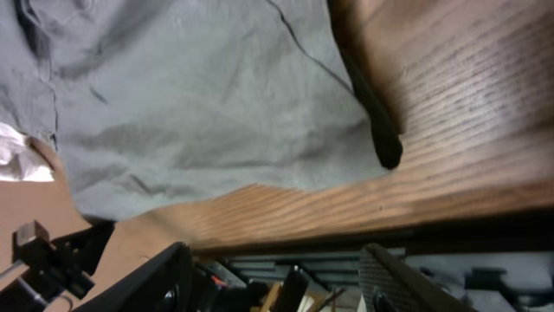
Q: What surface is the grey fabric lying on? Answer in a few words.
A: A brown wooden surface.
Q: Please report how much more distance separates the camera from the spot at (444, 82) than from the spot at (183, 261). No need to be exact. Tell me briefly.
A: The spot at (444, 82) is 3 cm farther back.
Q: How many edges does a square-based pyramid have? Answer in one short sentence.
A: A square-based pyramid has eight edges.
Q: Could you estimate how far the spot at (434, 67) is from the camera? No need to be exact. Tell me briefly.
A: Estimated at 12 cm.
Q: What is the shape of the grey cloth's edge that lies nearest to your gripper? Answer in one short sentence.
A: It is a gently curved, slightly wavy edge.
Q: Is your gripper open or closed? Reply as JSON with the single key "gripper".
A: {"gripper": "open"}
